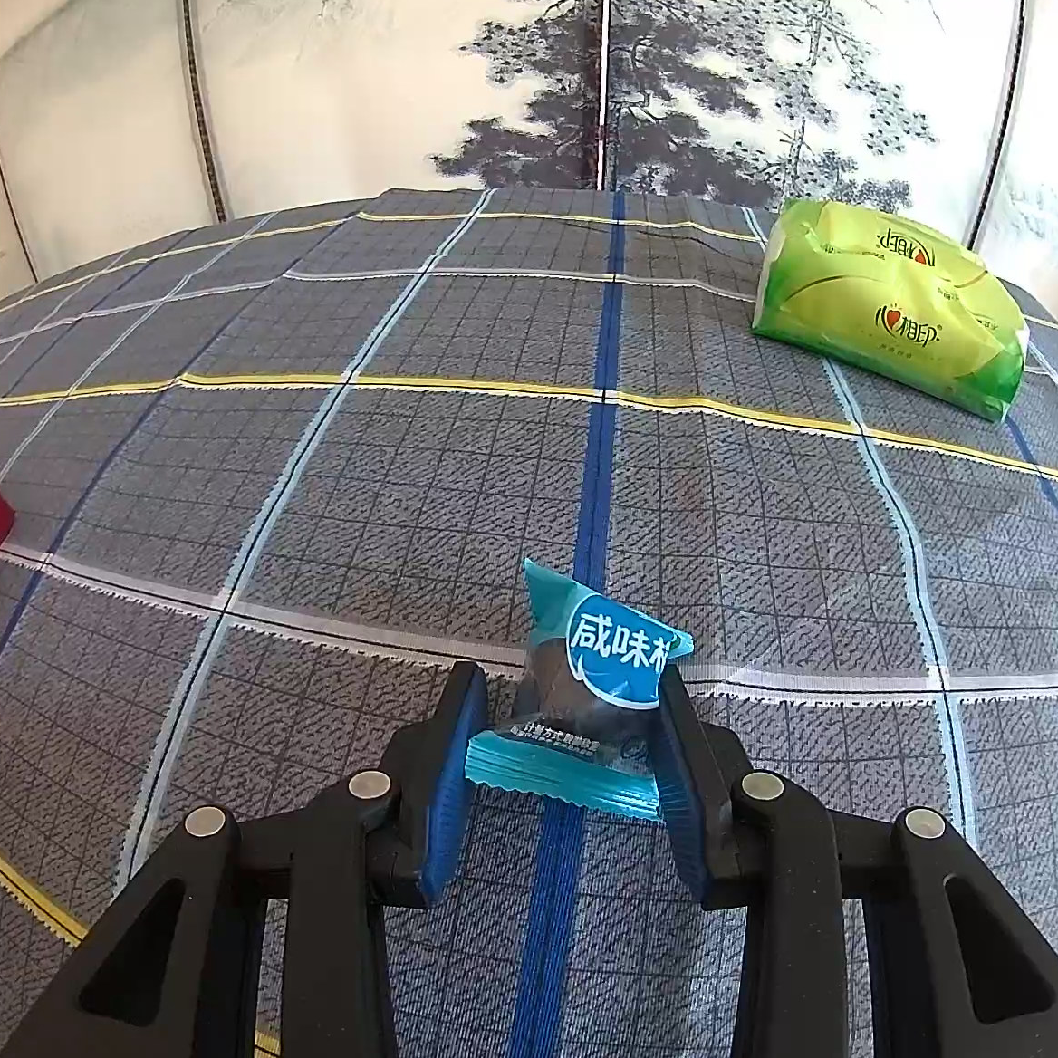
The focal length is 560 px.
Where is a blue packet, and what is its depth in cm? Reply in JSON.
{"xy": [576, 737], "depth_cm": 10.1}
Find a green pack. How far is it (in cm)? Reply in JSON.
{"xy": [868, 287], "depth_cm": 19.4}
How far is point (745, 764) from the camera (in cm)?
8.6
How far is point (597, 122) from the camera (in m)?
0.445
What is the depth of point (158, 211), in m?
0.525
